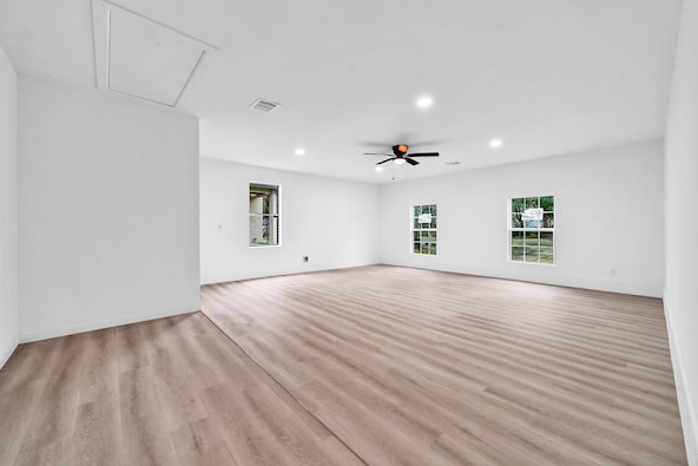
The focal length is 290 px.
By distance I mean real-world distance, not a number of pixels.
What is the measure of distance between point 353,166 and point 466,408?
577cm

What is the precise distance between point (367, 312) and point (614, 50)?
3698mm

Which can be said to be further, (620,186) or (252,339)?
(620,186)

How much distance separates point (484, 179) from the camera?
23.0 ft

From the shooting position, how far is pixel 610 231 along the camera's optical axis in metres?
5.22

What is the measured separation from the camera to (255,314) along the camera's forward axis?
4010mm

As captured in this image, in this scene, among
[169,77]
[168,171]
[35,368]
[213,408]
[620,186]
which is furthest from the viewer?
[620,186]

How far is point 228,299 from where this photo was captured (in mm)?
4883

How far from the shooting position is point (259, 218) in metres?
7.52

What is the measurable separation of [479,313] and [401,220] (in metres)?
5.29

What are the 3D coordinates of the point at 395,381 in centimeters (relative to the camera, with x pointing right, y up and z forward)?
(36, -113, 221)

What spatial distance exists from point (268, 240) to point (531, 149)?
6160mm

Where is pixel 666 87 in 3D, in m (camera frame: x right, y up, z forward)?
(3.38, 1.54, 2.98)

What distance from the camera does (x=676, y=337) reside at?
2.35 metres

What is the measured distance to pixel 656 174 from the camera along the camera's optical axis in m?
4.75

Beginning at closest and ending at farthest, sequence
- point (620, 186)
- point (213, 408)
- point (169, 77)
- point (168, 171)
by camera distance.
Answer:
point (213, 408) < point (169, 77) < point (168, 171) < point (620, 186)

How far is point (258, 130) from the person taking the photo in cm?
439

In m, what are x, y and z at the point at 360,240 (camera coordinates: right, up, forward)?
(0.36, -0.22, 9.16)

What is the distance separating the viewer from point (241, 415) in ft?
6.03

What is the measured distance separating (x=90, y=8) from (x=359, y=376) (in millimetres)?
3295

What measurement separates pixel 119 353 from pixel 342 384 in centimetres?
215

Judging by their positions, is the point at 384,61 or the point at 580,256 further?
the point at 580,256

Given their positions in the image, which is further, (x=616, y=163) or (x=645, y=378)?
(x=616, y=163)
